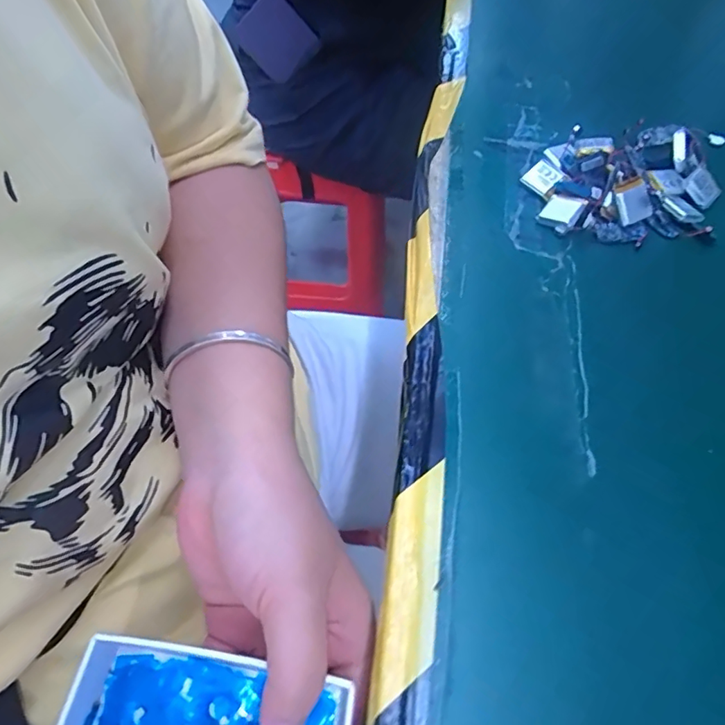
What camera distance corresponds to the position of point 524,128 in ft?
1.150

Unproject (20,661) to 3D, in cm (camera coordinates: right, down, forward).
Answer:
(-14.5, 12.7, 22.3)

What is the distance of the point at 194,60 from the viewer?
260 millimetres

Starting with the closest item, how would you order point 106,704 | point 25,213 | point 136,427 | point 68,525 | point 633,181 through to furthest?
point 25,213
point 106,704
point 68,525
point 136,427
point 633,181

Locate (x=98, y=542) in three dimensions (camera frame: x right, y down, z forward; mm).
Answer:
(-118, 80, 235)

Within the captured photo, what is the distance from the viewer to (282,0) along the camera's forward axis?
61.6cm

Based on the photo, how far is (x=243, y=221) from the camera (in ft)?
0.928

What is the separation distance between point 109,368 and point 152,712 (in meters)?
0.141

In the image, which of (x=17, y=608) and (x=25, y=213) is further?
(x=17, y=608)

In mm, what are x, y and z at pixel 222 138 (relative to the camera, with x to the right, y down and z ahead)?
(-77, -123, 288)

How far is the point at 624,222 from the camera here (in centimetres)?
29.3

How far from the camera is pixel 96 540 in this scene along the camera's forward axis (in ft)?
0.767

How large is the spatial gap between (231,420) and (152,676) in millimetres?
104

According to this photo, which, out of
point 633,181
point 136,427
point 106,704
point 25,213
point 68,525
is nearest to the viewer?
point 25,213

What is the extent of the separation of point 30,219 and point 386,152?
23.30 inches

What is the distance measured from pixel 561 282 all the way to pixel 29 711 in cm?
34.0

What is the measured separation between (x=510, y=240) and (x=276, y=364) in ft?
0.493

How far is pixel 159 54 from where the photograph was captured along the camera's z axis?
0.238m

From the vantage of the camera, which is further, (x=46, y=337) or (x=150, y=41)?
(x=150, y=41)

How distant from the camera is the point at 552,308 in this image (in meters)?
0.271

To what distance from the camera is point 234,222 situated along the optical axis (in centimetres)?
28.0

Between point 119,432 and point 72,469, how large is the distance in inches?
0.99

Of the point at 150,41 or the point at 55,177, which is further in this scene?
the point at 150,41
